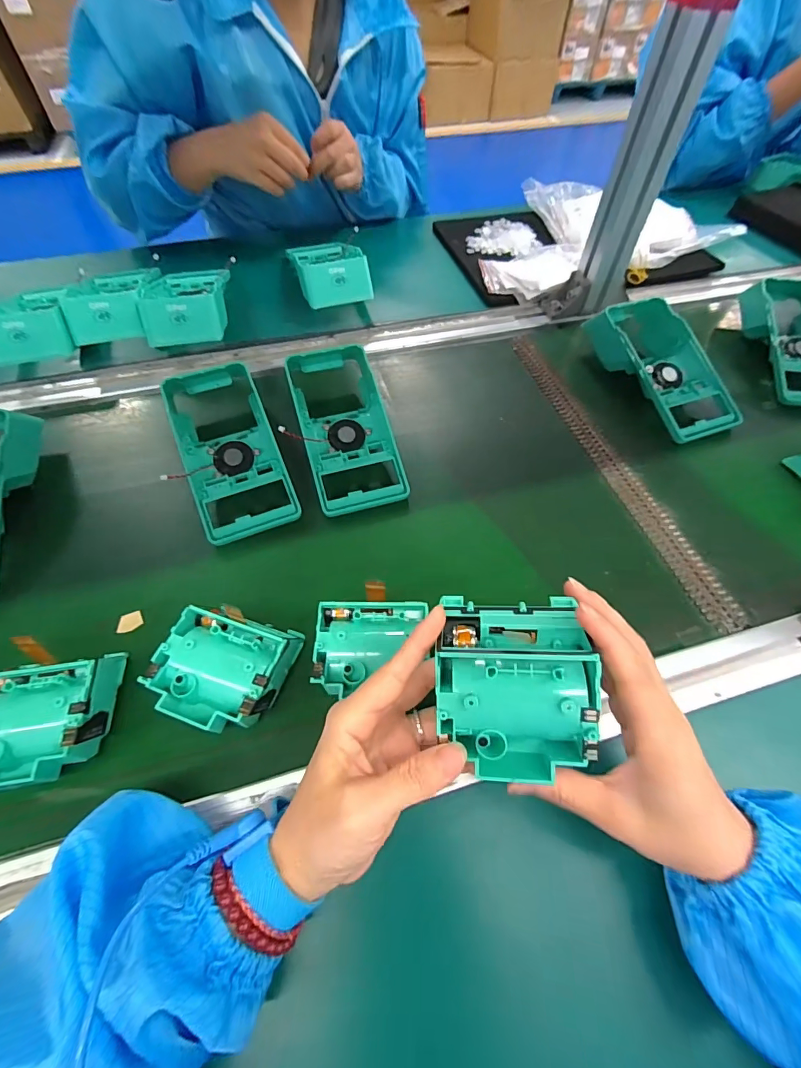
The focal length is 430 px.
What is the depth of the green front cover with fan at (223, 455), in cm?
39.6
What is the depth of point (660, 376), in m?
0.44
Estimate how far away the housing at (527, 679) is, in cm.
21.5
